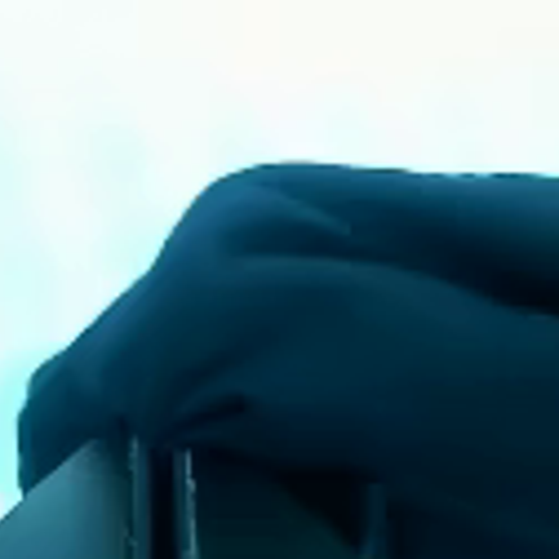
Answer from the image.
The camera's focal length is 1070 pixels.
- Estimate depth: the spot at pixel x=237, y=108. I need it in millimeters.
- around 691 mm
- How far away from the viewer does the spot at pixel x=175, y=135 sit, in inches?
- around 26.4 in
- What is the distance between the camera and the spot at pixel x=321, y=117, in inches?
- around 27.7 in
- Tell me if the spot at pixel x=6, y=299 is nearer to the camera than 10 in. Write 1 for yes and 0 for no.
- 0
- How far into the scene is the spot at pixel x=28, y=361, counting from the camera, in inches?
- around 23.1 in
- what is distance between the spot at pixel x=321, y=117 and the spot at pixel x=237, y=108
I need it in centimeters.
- around 5.6 cm
